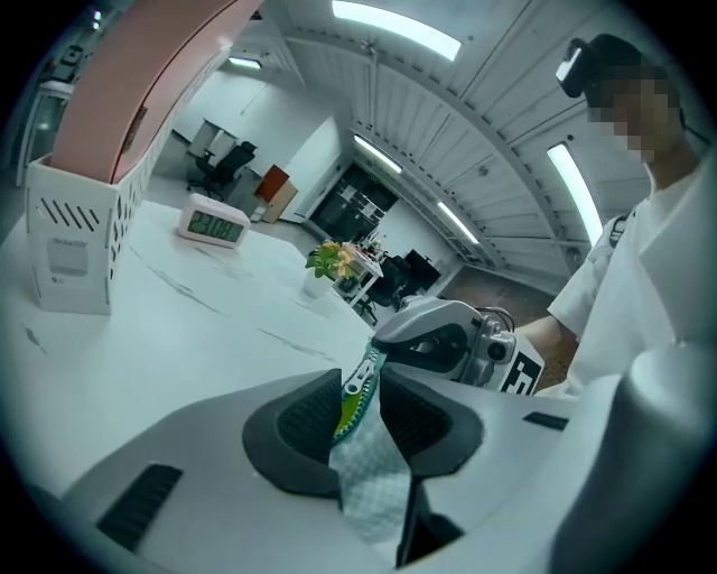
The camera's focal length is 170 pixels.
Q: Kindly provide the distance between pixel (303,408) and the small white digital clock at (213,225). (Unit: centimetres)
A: Roughly 35.9 centimeters
